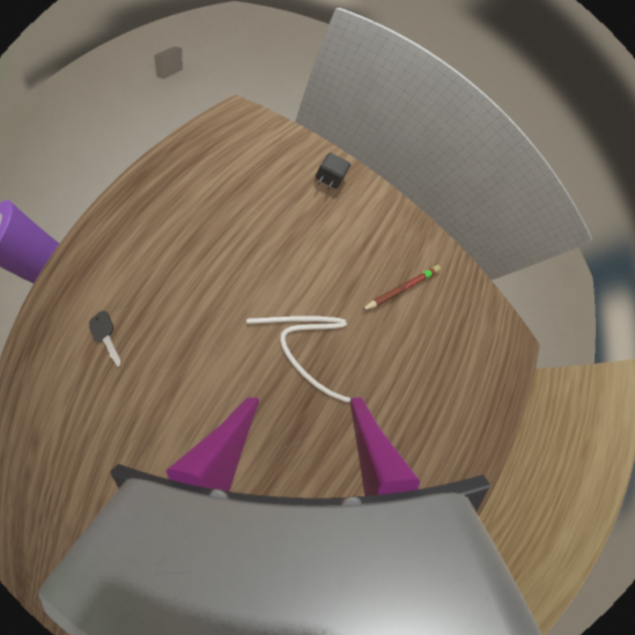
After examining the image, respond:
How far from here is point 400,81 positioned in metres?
0.333

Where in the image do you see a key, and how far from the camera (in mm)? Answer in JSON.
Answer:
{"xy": [104, 333], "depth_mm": 185}

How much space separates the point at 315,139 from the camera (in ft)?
0.972

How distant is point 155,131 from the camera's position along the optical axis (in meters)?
1.122

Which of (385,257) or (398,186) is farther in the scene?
(398,186)

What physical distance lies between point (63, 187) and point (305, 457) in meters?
1.985

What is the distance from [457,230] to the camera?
590mm

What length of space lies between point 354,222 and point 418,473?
1.021 ft

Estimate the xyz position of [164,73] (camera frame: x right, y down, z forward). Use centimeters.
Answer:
(-127.5, -204.8, 115.1)

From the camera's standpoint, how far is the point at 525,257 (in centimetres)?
50.1

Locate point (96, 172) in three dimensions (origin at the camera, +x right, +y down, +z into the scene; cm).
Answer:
(-136.1, -89.6, 97.3)

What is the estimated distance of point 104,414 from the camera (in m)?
0.174

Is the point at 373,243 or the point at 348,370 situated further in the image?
the point at 373,243

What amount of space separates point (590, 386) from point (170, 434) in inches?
27.00

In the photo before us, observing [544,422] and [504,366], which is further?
[544,422]

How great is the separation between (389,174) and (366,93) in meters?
0.222

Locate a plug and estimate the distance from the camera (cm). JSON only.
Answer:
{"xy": [332, 170], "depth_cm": 25.9}

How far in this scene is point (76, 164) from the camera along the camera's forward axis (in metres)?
0.928

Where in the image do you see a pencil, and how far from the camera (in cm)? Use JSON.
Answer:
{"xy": [403, 287], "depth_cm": 27.7}

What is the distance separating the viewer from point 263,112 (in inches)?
11.16
